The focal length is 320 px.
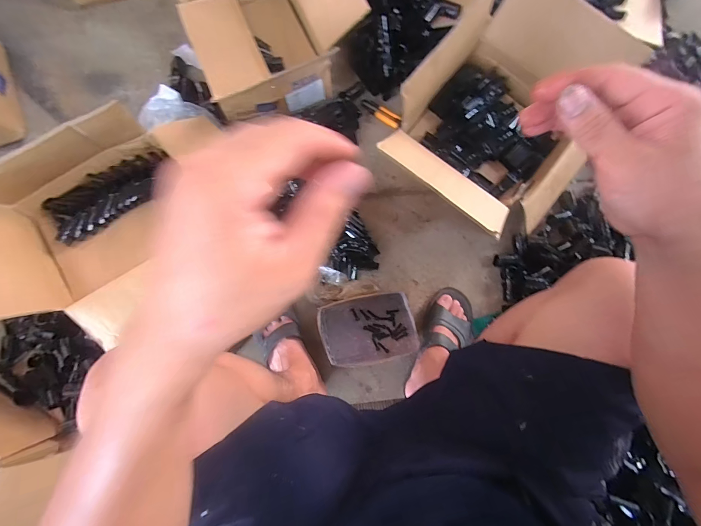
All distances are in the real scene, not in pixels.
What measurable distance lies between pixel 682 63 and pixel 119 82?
157.5 cm

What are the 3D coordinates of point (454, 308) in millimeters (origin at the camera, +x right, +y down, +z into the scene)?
(242, 107, 759)

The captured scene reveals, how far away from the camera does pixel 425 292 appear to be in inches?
31.17

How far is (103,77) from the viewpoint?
93.7 cm

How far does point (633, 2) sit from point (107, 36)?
1502mm

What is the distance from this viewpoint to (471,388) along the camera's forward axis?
0.469m

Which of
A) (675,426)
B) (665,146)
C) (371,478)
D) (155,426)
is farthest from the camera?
(371,478)

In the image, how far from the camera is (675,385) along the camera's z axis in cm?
27.1

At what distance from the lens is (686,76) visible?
34.42 inches

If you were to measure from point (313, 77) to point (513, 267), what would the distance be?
2.183 feet

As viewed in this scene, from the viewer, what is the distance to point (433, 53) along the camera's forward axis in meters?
0.633

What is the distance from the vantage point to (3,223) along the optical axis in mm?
627

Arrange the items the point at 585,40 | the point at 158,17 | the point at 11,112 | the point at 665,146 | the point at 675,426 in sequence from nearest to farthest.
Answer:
the point at 665,146
the point at 675,426
the point at 585,40
the point at 11,112
the point at 158,17

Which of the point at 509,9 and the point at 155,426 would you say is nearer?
the point at 155,426

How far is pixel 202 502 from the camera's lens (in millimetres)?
301

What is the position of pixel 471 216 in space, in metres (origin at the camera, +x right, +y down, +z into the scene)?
(0.234, -0.090, 0.628)

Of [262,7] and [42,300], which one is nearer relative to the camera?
[42,300]

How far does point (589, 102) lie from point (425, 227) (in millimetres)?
594

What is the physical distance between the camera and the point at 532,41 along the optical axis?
73.4 cm

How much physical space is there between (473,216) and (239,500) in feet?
1.855

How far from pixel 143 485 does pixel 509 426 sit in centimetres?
39.2

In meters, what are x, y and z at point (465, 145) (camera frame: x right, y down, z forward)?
(0.292, -0.296, 0.823)

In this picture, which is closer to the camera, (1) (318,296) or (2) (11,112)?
(1) (318,296)
